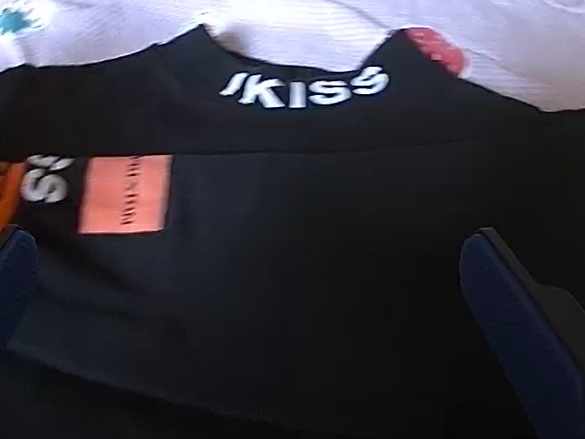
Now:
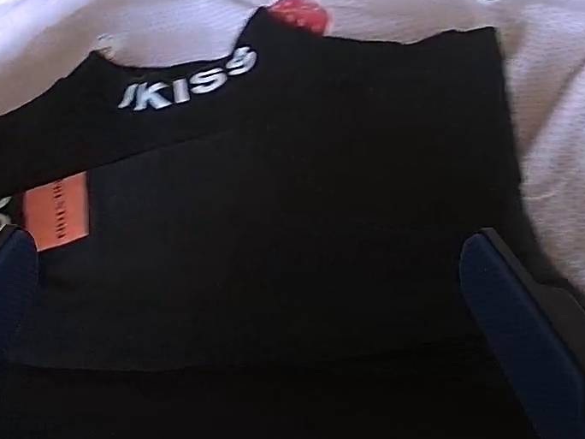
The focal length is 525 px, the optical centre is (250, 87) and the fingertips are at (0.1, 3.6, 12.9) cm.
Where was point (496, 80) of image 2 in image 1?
out of view
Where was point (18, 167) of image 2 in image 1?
[87, 128]
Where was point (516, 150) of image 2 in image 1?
out of view
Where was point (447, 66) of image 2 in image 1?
out of view
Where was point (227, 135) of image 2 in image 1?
[338, 158]
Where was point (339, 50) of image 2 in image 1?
[475, 98]
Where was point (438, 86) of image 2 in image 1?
[573, 164]
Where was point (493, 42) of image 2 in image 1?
out of view
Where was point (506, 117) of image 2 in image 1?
out of view
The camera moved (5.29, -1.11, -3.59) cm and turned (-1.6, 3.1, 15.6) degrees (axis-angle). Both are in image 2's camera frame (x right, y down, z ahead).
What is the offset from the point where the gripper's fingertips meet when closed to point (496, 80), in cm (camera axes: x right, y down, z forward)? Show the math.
Match in image 1: out of view, so can't triangulate
Depth ≈ 24.8 cm
Right of the camera ≈ 12.6 cm
Down from the camera ≈ -0.4 cm
Offset = (right, down, depth) - fingertips = (12.6, -0.4, 24.8) - (0.1, 3.6, 12.9) = (12.5, -4.0, 11.9) cm
Between the fingers? no
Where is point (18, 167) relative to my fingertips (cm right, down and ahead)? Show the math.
Match in image 1: (87, 128)
Lens distortion: too large to triangulate
Depth ≈ 31.9 cm
Right of the camera ≈ -15.3 cm
Down from the camera ≈ 5.2 cm
Offset = (right, down, depth) - fingertips = (-15.3, 5.2, 31.9) - (0.1, 3.6, 12.9) = (-15.4, 1.6, 19.0) cm
Between the fingers? no
